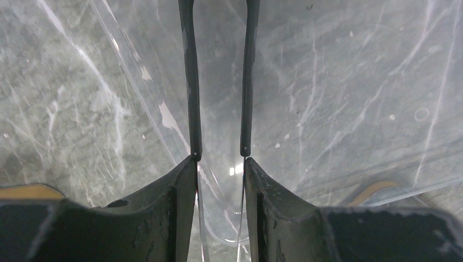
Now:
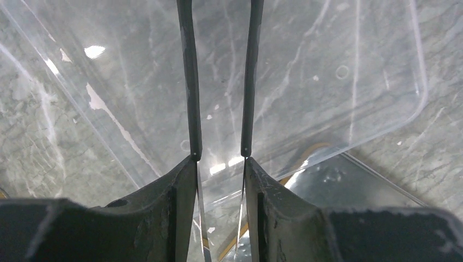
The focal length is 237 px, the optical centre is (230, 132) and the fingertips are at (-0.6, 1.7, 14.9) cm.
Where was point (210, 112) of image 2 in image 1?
[279, 140]
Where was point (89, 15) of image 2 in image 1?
[177, 36]
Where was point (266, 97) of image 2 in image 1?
[337, 132]
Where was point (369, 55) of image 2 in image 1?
[453, 100]
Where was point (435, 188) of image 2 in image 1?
out of view
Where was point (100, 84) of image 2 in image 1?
[175, 103]
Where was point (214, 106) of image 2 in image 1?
[285, 135]
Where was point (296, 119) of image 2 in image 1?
[364, 155]
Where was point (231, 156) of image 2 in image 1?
[291, 185]
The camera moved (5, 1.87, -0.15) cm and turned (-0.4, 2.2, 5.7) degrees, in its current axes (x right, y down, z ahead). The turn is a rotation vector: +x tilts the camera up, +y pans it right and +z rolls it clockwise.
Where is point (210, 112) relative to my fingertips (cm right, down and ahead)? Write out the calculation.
Match in image 1: (279, 140)
Lens distortion: small
Without the rotation = (279, 140) rotated by (0.4, -2.2, -5.7) degrees = (270, 134)
Shift in x = 270 - 210 = 60 px
Pixels from centre = 270 - 230 = 40 px
Depth = (focal length · move right - pixels from centre · move ahead) / shift = (237 · 5 - 40 · (-0.15)) / 60 = (1185 - (-6)) / 60 = 1191 / 60 = 19.9 cm
Right of the camera = (x - centre x) · depth / focal length = (210 - 230) · 19.9 / 237 = -1.7 cm
Down from the camera = (y - centre y) · depth / focal length = (112 - 132) · 19.9 / 237 = -1.7 cm
Offset = (right, down, depth) - fingertips = (-1.7, -1.7, 19.9) - (-0.6, 1.7, 14.9) = (-1.1, -3.4, 5.0) cm
Would the fingertips close on that exact spot? no
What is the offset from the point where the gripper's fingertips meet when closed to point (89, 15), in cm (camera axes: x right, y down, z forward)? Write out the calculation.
Match in image 1: (177, 36)
Lens distortion: small
Without the rotation = (177, 36) rotated by (0.4, -2.2, -5.7) degrees = (158, 39)
Shift in x = 158 - 89 = 69 px
Pixels from centre = 158 - 230 = -72 px
Depth = (focal length · move right - pixels from centre · move ahead) / shift = (237 · 5 - (-72) · (-0.15)) / 69 = (1185 - 10.8) / 69 = 1174.2 / 69 = 17.0 cm
Right of the camera ≈ -10.3 cm
Down from the camera ≈ -8.6 cm
Offset = (right, down, depth) - fingertips = (-10.3, -8.6, 17.0) - (-0.6, 1.7, 14.9) = (-9.7, -10.3, 2.1) cm
Would the fingertips close on that exact spot? no
